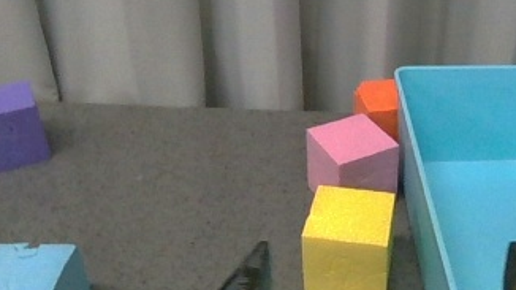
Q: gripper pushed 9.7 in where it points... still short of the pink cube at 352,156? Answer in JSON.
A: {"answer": true}
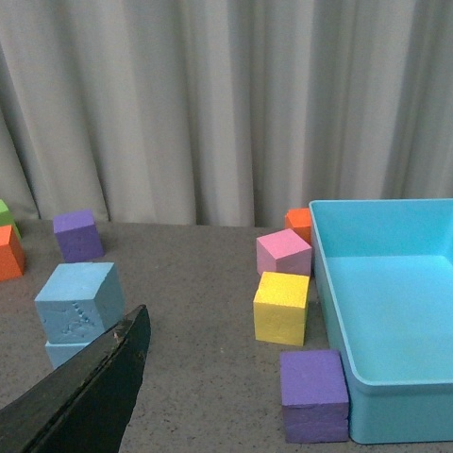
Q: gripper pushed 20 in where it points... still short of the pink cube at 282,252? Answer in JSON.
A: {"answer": false}
